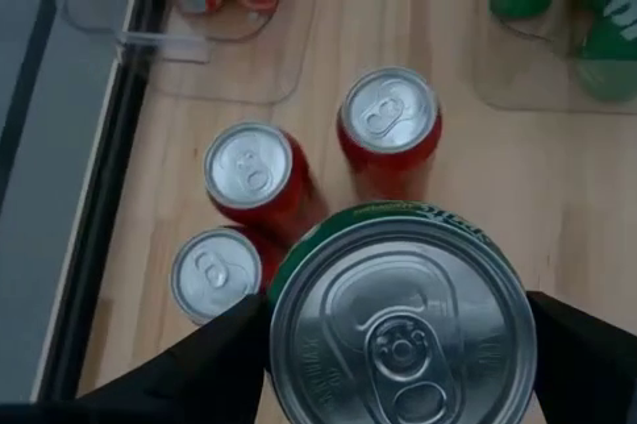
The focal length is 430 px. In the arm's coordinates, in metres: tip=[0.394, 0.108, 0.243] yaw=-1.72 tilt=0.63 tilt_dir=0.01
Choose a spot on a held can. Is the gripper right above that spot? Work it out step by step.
Held can: at (402, 345)
Where the gripper would land: (384, 315)
Error right in the picture ~ 0.004 m
Error up in the picture ~ -0.008 m
Picture right, in the arm's axes = (cos(yaw), sin(yaw)) = (cos(-1.72), sin(-1.72)) = (-0.149, -0.989)
Picture up, in the arm's axes = (-sin(yaw), cos(yaw)) = (0.989, -0.149)
Move = error right * picture right + error up * picture up = 0.004 * (-0.149, -0.989) + (-0.008) * (0.989, -0.149) = (-0.009, -0.003) m
Target = tip + move = (0.394, 0.108) + (-0.009, -0.003) = (0.385, 0.105) m
Distance to move = sqrt((-0.009)**2 + (-0.003)**2) = 0.009 m
Lined up (within 0.02 m)? 0.009 < 0.02, so yes
